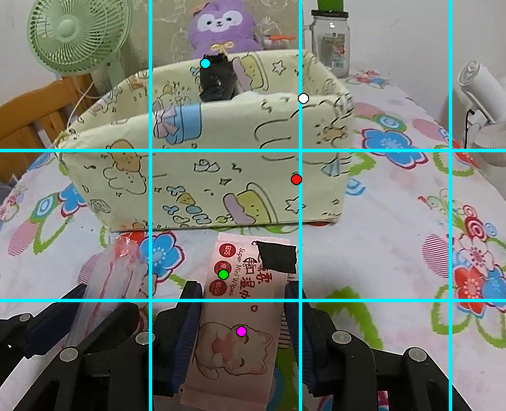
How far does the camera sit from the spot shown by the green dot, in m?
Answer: 0.121
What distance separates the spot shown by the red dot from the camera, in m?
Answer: 0.158
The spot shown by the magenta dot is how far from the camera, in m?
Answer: 0.105
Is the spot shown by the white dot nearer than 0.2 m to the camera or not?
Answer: yes
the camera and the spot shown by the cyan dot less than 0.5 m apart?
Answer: yes
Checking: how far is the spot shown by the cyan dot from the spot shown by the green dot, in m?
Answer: 0.191
